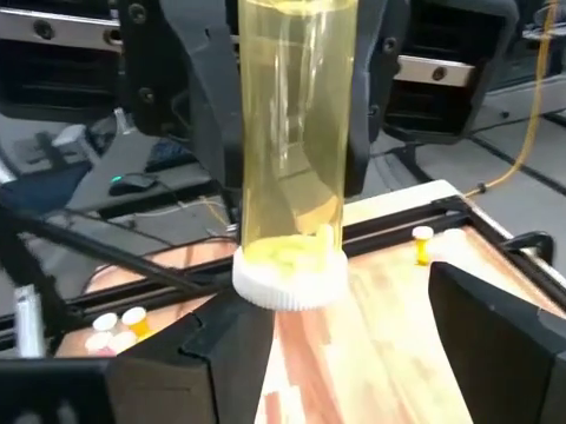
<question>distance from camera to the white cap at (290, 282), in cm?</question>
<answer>8.2 cm</answer>
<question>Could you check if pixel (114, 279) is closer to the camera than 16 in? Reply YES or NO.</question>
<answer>NO</answer>
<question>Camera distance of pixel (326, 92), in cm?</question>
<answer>8.0 cm</answer>
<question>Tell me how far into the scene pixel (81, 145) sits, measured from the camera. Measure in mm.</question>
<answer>2382 mm</answer>
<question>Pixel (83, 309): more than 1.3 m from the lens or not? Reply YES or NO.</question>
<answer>NO</answer>
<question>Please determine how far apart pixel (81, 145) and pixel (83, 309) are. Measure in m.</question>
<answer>1.974 m</answer>
